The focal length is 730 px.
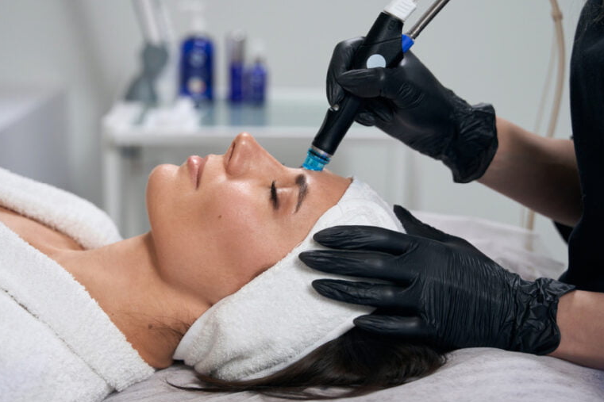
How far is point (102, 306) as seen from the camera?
1.07 m

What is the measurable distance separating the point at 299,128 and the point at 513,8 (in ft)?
3.25

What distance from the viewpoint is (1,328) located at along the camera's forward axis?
0.90 metres

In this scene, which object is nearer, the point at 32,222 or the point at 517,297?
the point at 517,297

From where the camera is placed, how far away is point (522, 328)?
3.19 ft

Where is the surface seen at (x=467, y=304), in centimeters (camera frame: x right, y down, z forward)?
(22, 14, 97)

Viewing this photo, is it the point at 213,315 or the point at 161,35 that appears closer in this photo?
the point at 213,315

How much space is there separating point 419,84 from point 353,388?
19.9 inches

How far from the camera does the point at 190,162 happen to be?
3.63 feet

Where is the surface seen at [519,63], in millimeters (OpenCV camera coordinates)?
(746, -474, 2516)

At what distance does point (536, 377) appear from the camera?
914 millimetres

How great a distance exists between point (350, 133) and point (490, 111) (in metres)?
0.68

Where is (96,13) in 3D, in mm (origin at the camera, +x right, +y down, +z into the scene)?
(-689, -630, 2415)

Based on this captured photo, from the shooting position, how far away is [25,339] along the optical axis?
908mm

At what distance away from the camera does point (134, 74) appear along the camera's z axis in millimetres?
2470

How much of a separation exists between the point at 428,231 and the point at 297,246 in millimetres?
239

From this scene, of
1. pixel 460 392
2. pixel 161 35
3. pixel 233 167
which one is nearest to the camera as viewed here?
pixel 460 392

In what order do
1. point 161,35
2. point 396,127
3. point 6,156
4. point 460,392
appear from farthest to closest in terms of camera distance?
point 161,35
point 6,156
point 396,127
point 460,392

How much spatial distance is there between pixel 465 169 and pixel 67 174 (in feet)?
5.37

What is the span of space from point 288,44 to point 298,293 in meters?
1.65

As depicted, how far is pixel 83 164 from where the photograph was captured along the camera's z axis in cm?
256

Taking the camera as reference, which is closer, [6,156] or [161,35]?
[6,156]

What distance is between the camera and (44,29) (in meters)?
2.42
